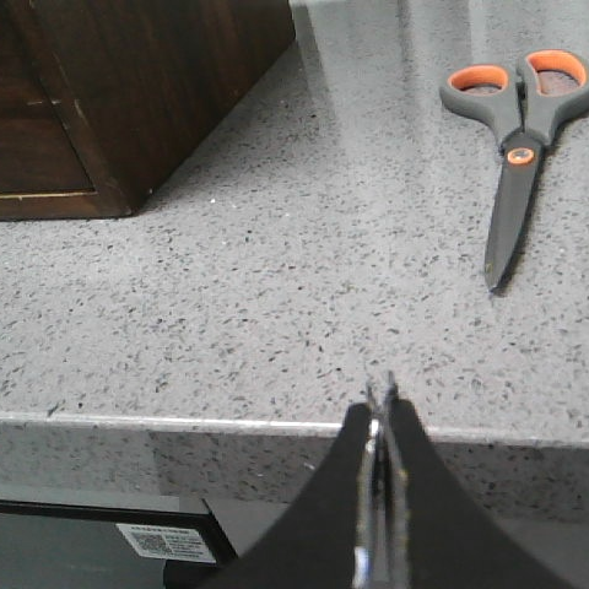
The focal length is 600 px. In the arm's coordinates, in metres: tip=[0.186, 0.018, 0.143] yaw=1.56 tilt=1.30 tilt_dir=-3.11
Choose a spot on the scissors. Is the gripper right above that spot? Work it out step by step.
Scissors: pixel (519, 149)
Where the gripper would land: (411, 549)
Offset right in the picture ≈ 0.061 m
Offset up in the picture ≈ 0.171 m
Picture right, in the arm's axes = (cos(yaw), sin(yaw)) = (cos(1.56), sin(1.56)) = (0.011, 1.000)
Picture up, in the arm's axes = (-sin(yaw), cos(yaw)) = (-1.000, 0.011)
Move = offset right × picture right + offset up × picture up = 0.061 × (0.011, 1.000) + 0.171 × (-1.000, 0.011) = (-0.170, 0.063) m
New position = tip + move = (0.186, 0.018) + (-0.170, 0.063) = (0.016, 0.081) m
Length of the move = √((-0.170)² + 0.063²) = 0.181 m
Lined up (within 0.02 m)? 0.181 ≥ 0.02, so no
